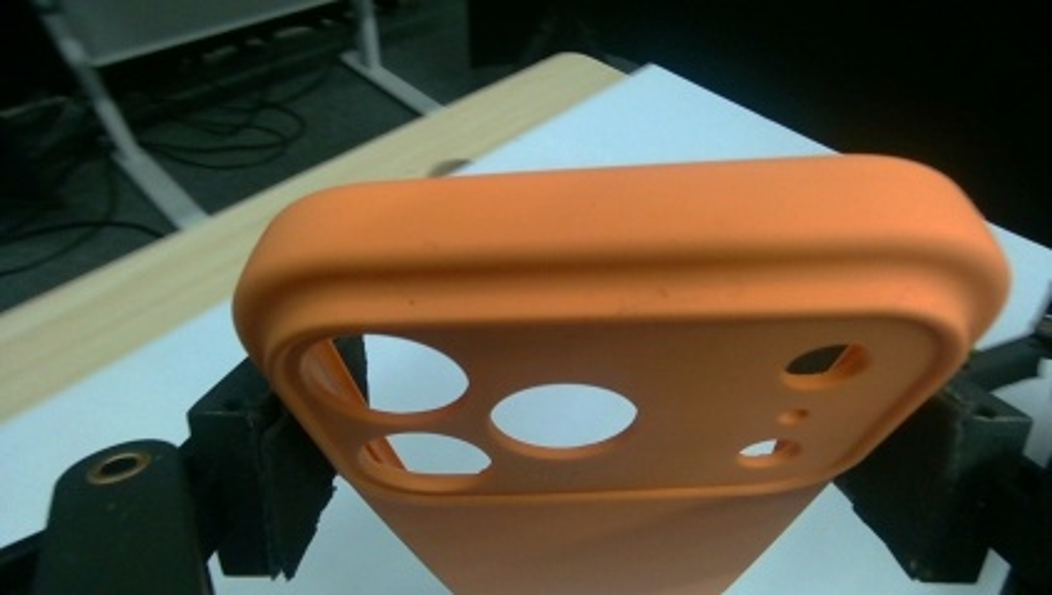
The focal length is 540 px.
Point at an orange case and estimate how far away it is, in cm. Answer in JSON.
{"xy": [621, 298], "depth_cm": 4.7}
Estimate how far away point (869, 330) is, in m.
0.049
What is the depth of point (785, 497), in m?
0.078
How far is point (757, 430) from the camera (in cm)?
6.4
